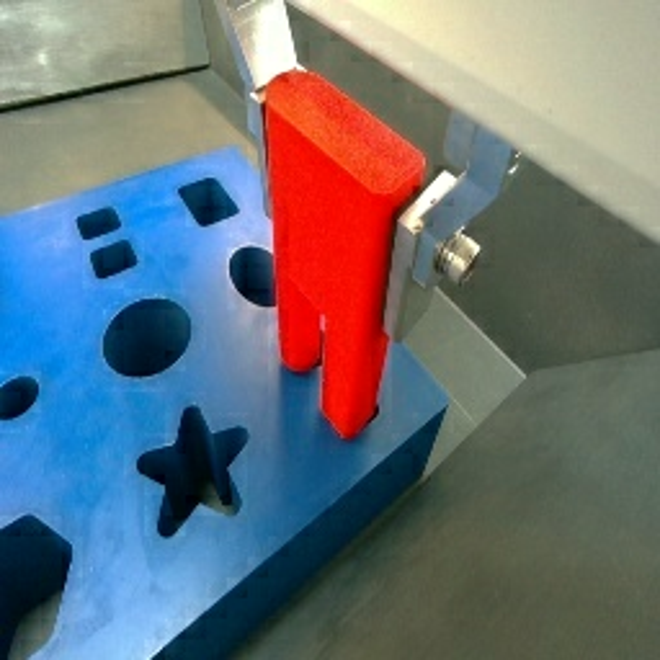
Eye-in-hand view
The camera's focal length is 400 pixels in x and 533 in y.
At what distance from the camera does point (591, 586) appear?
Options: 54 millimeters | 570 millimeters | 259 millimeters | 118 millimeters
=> 118 millimeters
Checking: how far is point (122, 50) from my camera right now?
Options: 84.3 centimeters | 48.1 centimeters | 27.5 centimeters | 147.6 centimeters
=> 48.1 centimeters
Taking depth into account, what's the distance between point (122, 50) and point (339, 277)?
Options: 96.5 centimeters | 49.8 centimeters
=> 49.8 centimeters
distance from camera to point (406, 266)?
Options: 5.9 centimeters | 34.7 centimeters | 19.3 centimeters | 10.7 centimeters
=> 10.7 centimeters
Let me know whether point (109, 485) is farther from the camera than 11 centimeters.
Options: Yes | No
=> Yes
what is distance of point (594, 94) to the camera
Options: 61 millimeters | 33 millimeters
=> 61 millimeters
